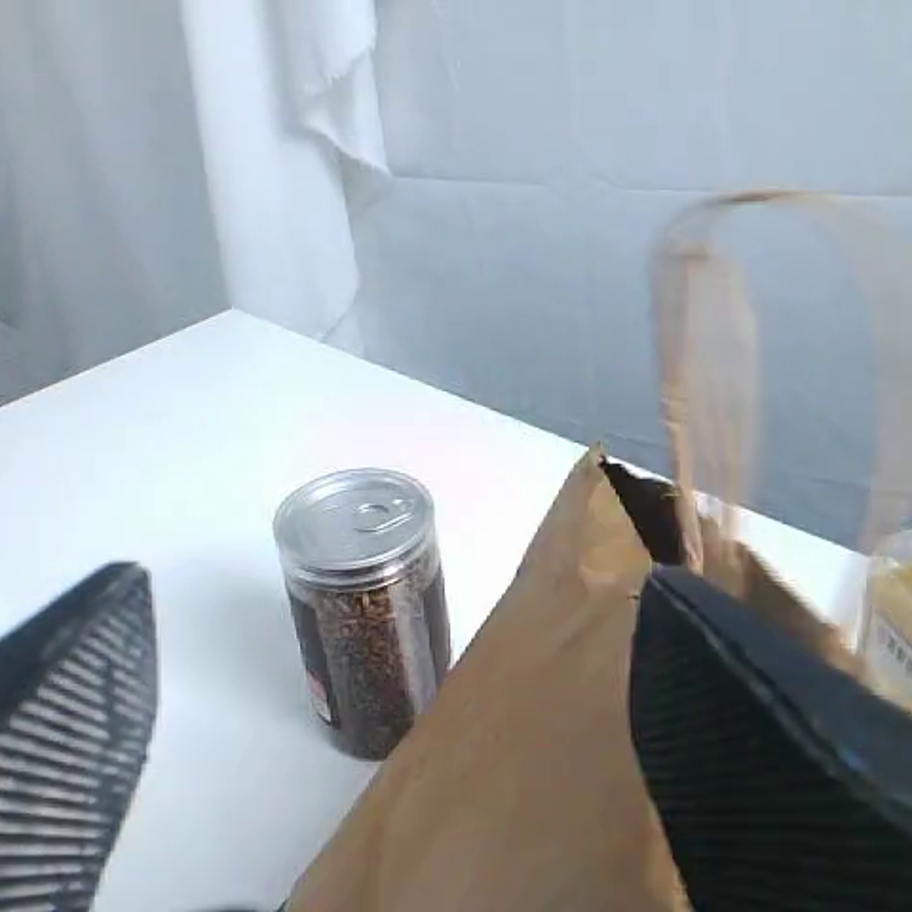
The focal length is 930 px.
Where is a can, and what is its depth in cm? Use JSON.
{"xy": [367, 608], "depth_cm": 40.0}
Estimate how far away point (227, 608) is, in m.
0.105
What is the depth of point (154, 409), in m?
0.826
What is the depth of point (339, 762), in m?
0.466
